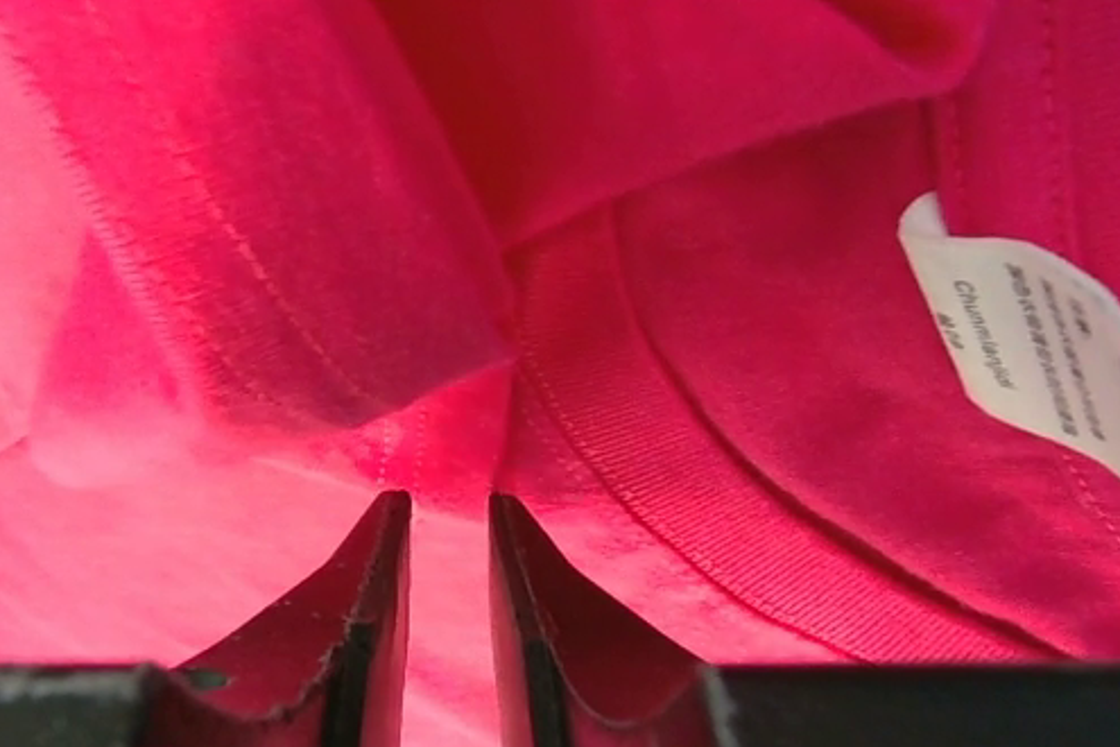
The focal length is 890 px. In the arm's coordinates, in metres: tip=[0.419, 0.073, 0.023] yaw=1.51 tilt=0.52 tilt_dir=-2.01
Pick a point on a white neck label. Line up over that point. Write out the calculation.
White neck label: at (1048, 351)
Where the gripper would land: (471, 477)
Gap right in the image: about 0.072 m
Gap up in the image: about 0.051 m
Image right, in the arm's axes = (cos(yaw), sin(yaw)) = (cos(1.51), sin(1.51)) = (0.061, 0.998)
Image up, in the arm's axes = (-sin(yaw), cos(yaw)) = (-0.998, 0.061)
Move = gap right * image right + gap up * image up = 0.072 * (0.061, 0.998) + 0.051 * (-0.998, 0.061) = (-0.047, 0.075) m
New position = tip + move = (0.419, 0.073) + (-0.047, 0.075) = (0.372, 0.148) m
Length of the move = sqrt((-0.047)^2 + 0.075^2) = 0.089 m
Already lined up (within 0.02 m)? 0.089 >= 0.02, so no
